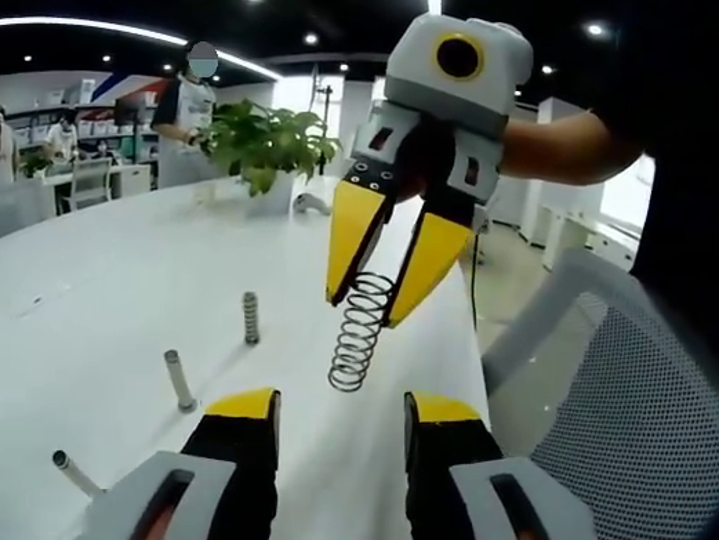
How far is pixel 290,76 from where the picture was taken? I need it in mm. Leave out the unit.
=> 4634
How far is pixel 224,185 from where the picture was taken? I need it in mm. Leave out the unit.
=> 1200
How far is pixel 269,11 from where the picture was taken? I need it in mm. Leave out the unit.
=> 2700
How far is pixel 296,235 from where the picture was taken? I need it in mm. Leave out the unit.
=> 634
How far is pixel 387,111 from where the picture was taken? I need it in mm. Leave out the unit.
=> 151
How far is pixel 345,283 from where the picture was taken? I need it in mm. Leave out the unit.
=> 100
